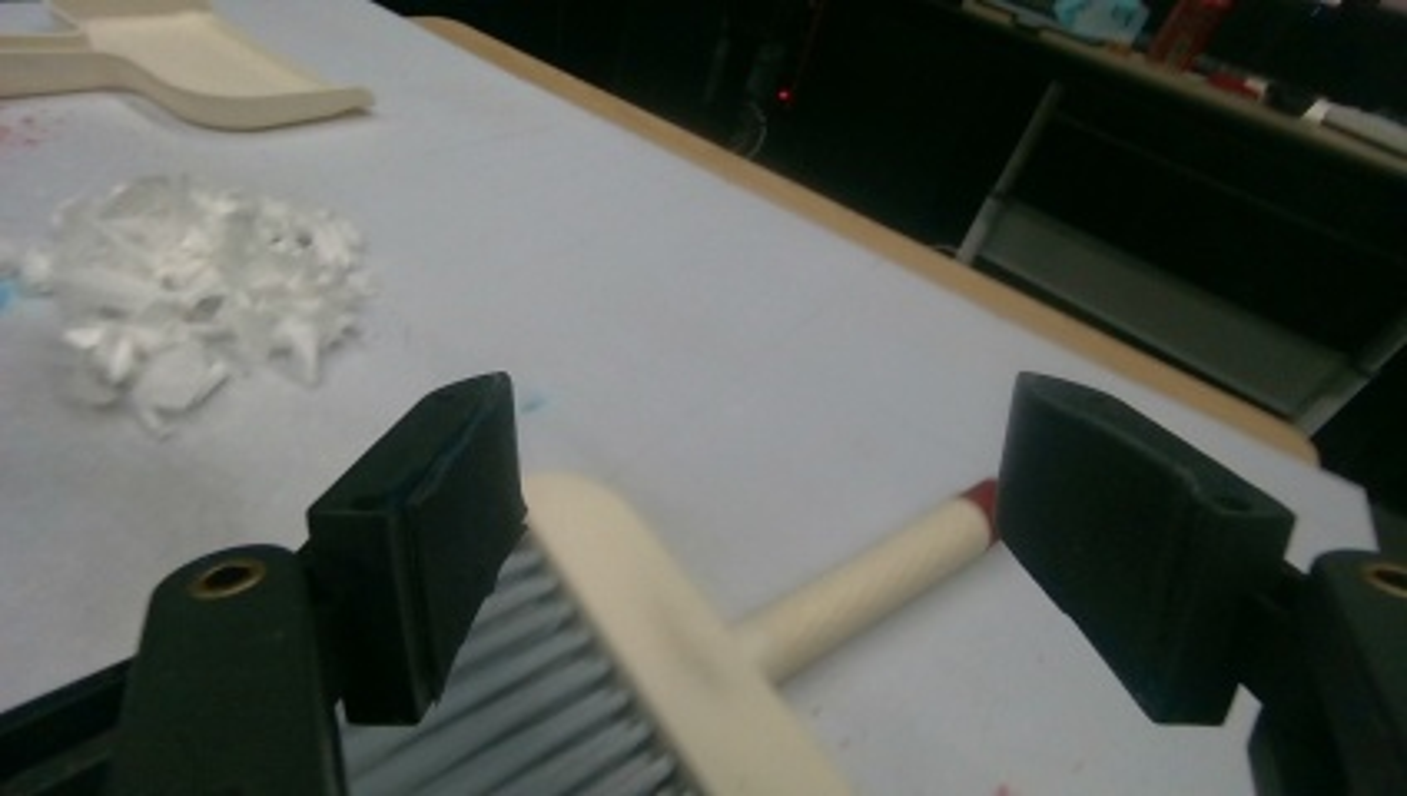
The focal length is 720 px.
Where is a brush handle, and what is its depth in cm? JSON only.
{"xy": [808, 621], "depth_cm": 22.4}
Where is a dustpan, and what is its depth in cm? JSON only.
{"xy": [157, 48], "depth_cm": 43.4}
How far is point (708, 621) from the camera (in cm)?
20.9
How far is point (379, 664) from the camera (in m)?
0.07
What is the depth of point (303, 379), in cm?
25.8
